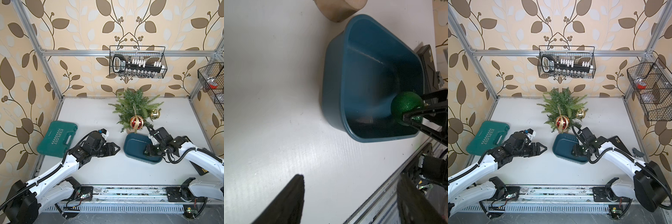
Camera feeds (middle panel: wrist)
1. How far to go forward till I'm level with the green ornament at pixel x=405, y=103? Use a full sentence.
Depth-wise, along the approach, the green ornament at pixel x=405, y=103 lies in front of the fingers by 0.172m.
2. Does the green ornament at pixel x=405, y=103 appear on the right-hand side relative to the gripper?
Yes.
